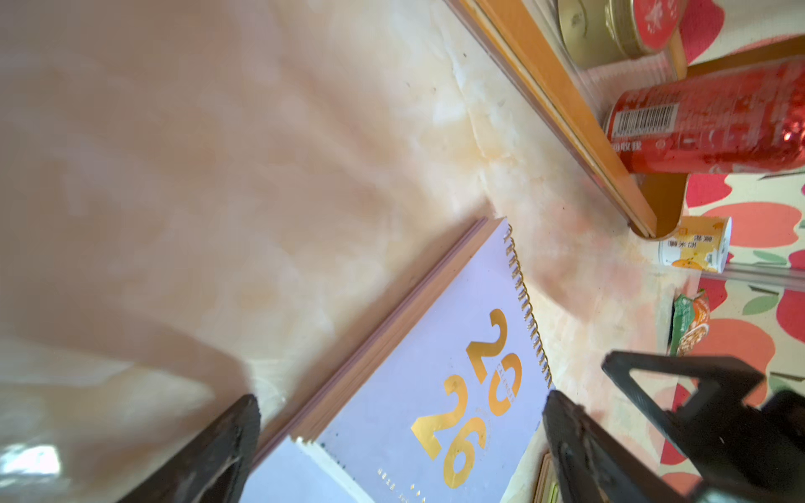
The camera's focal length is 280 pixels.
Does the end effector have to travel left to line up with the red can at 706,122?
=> no
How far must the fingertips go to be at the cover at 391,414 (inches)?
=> Around 1.2 inches, I'd say.
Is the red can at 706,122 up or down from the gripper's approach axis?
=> Move the gripper up.
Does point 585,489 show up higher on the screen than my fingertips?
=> No.
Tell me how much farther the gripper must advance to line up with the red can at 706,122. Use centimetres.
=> Estimated 14.0 centimetres.
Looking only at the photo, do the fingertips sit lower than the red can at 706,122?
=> Yes.
